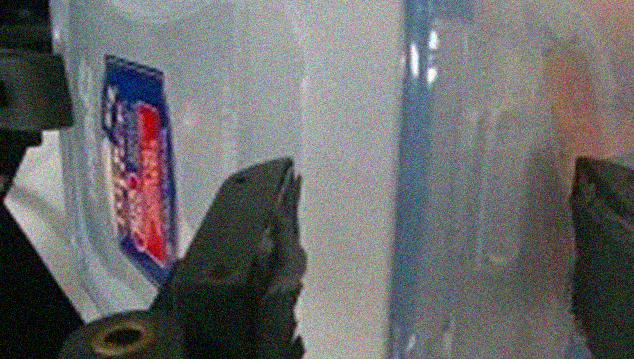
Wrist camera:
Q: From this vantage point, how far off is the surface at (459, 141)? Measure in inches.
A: 3.1 inches
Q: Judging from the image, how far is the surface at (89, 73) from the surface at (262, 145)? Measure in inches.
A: 4.5 inches
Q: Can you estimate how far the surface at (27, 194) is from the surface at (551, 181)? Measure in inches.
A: 18.9 inches
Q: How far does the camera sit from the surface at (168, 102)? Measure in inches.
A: 7.4 inches
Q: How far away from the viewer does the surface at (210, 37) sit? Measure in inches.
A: 6.3 inches
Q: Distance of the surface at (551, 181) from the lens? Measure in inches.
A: 3.6 inches
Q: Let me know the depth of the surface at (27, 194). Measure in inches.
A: 20.2 inches
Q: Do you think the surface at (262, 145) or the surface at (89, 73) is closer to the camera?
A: the surface at (262, 145)
